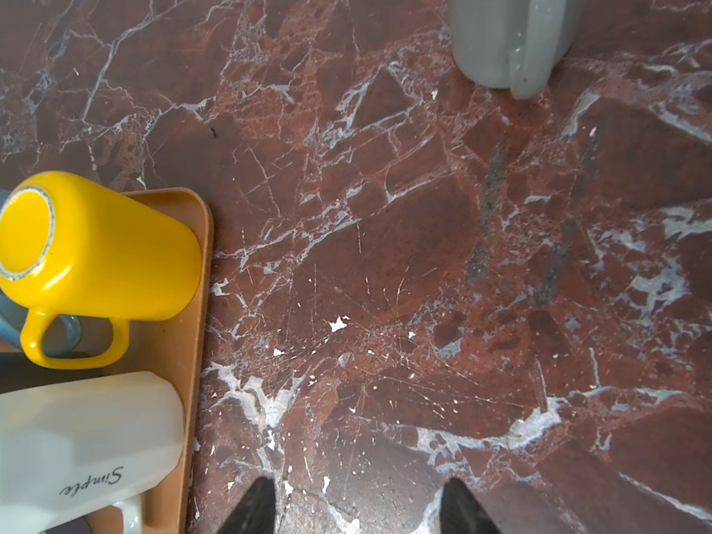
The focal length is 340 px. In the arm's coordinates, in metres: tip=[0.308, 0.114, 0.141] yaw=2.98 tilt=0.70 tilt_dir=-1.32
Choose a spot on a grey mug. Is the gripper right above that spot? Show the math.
Grey mug: pixel (506, 36)
Spot straight below the gripper: (415, 415)
Offset right in the picture ~ 0.062 m
Offset up in the picture ~ 0.197 m
Picture right, in the arm's axes = (cos(yaw), sin(yaw)) = (cos(2.98), sin(2.98)) = (-0.987, 0.161)
Picture up, in the arm's axes = (-sin(yaw), cos(yaw)) = (-0.161, -0.987)
Move = offset right * picture right + offset up * picture up = 0.062 * (-0.987, 0.161) + 0.197 * (-0.161, -0.987) = (-0.093, -0.184) m
Target = tip + move = (0.308, 0.114) + (-0.093, -0.184) = (0.215, -0.070) m
Length of the move = sqrt((-0.093)**2 + (-0.184)**2) = 0.206 m
Lined up (within 0.02 m)? 0.206 >= 0.02, so no
